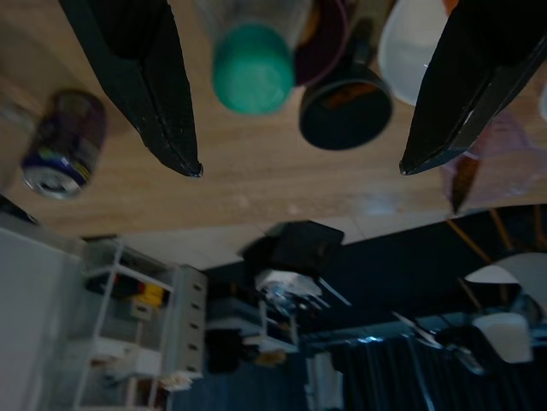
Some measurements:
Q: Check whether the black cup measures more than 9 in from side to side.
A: No
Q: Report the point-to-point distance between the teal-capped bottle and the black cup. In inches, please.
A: 10.8 in
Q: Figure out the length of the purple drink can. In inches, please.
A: 5.2 in
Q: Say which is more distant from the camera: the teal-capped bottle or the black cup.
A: The black cup
